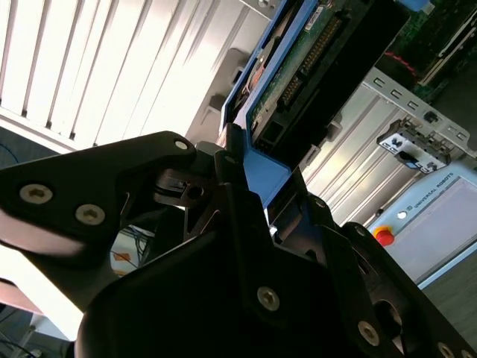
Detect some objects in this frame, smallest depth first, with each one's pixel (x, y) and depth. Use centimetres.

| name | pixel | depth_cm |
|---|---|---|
| green circuit board | [323, 24] | 12.3 |
| metal bracket | [430, 118] | 29.3 |
| green circuit board | [419, 43] | 38.1 |

